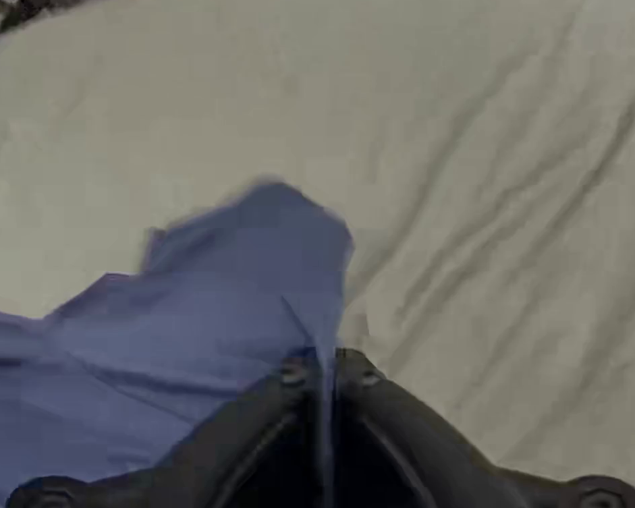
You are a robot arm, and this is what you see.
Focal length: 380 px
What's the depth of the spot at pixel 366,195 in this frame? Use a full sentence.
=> In camera coordinates, the spot at pixel 366,195 has a depth of 270 mm.
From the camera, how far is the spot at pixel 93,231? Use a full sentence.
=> The distance between the lens and the spot at pixel 93,231 is 301 mm.
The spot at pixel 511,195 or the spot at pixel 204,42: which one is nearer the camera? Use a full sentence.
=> Of the spot at pixel 511,195 and the spot at pixel 204,42, nearest the camera position is the spot at pixel 511,195.
